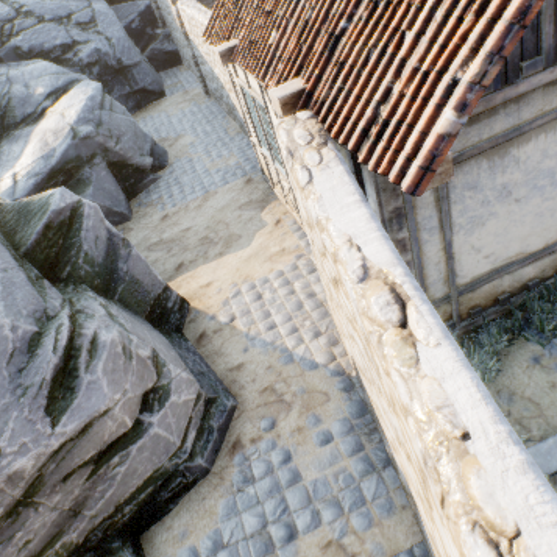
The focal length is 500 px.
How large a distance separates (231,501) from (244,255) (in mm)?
4296

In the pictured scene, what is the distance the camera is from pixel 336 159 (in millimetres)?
4400

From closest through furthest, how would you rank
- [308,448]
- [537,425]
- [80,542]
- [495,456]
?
[495,456]
[80,542]
[537,425]
[308,448]

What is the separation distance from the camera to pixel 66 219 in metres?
6.48

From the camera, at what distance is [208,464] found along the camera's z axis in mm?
5911

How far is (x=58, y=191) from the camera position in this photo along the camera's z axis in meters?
6.68

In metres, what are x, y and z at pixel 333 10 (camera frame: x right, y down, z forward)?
(0.61, -3.03, 5.36)

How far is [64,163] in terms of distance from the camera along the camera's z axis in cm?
1027

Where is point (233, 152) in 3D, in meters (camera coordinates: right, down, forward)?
(-1.15, -3.20, 12.18)

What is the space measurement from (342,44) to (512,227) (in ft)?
9.12

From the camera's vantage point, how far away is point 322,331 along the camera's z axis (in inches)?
277

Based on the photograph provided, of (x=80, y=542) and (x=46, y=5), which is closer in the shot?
(x=80, y=542)

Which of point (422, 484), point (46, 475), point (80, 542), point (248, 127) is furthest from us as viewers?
point (248, 127)

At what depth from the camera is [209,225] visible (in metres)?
9.92

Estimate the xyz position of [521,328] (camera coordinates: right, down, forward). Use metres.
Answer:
(2.90, 0.56, 6.17)

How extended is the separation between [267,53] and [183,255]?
4.16 m

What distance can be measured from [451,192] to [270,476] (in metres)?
3.61

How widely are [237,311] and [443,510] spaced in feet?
18.9

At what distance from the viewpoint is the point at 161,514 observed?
5.71 m

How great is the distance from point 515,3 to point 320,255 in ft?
8.47

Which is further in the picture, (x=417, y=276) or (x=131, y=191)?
(x=131, y=191)

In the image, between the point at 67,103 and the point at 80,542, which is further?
the point at 67,103

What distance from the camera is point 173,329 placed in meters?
7.72
